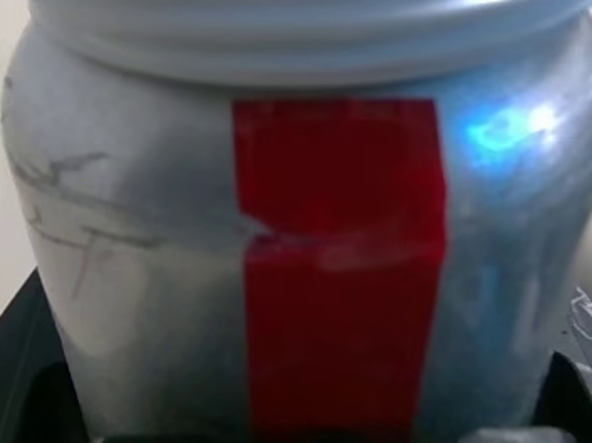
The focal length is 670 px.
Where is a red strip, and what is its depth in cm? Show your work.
Location: (342, 183)
Endpoints: (244, 272), (440, 269)
Size in the image = √((440 − 244)² + (272 − 269)²) = 196 px
True size ≈ 1.6 cm
Depth = focal length × true size ÷ size in the image = 670 × 1.6 ÷ 196 = 5.5 cm
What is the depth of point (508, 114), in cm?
5.5
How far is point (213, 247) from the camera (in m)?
0.054
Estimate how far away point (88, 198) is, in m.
0.057
